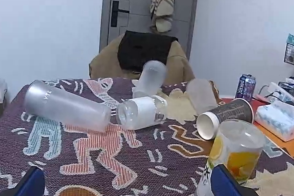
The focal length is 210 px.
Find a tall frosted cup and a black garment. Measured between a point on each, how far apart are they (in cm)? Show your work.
Tall frosted cup: pixel (65, 107), depth ≈ 43.6 cm
Black garment: pixel (144, 54), depth ≈ 113.9 cm
Gap in the image plane ≈ 37.6 cm
Depth gap = 113.9 - 43.6 = 70.3 cm
Distance = sqrt(gap in the image plane^2 + depth gap^2) = sqrt(37.6^2 + 70.3^2) = 79.7 cm
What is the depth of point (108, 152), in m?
0.384
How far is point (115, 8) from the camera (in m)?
1.698
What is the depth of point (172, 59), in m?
1.068
